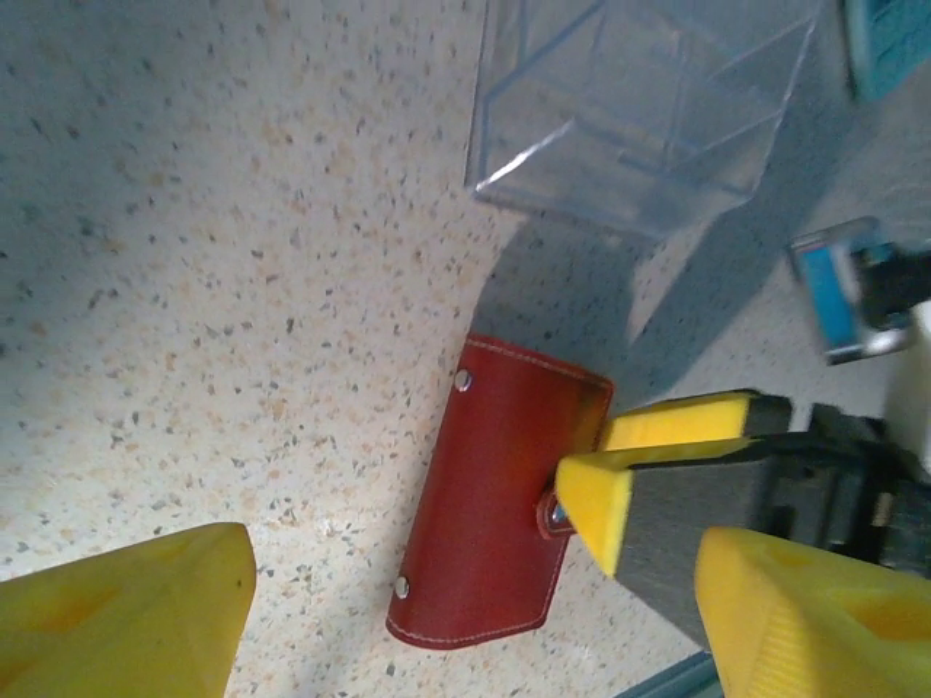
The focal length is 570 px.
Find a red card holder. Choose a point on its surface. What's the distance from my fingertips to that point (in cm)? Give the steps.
Where the fingertips would meet: at (473, 556), depth ≈ 9.3 cm
Red card holder: at (480, 566), depth ≈ 19.2 cm
Forward = object depth - fingertip depth = 19.2 - 9.3 = 9.9 cm
Right of the fingertips ≈ 0.4 cm
Down from the fingertips ≈ 4.0 cm
Straight-line distance = √(forward² + right² + down²) = √(9.9² + 0.4² + 4.0²) = 10.7 cm
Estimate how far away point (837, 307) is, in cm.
16.4
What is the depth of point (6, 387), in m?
0.127
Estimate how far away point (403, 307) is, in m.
0.185
